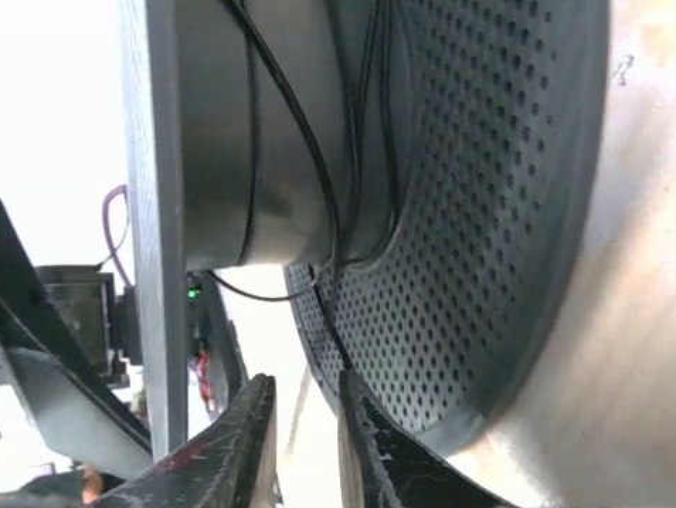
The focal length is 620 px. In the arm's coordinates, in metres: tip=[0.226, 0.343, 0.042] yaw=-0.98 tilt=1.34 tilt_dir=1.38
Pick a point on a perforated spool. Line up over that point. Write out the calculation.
Perforated spool: at (445, 310)
Spot straight below the gripper: (419, 374)
Error right in the image ~ 0.014 m
Error up in the image ~ 0.018 m
Image right, in the arm's axes = (cos(yaw), sin(yaw)) = (cos(-0.98), sin(-0.98)) = (0.557, -0.830)
Image up, in the arm's axes = (-sin(yaw), cos(yaw)) = (0.830, 0.557)
Move = error right * image right + error up * image up = 0.014 * (0.557, -0.830) + 0.018 * (0.830, 0.557) = (0.023, -0.002) m
Target = tip + move = (0.226, 0.343) + (0.023, -0.002) = (0.249, 0.341) m
Distance to move = sqrt(0.023**2 + (-0.002)**2) = 0.023 m
Lined up already (within 0.02 m)? 0.023 >= 0.02, so no
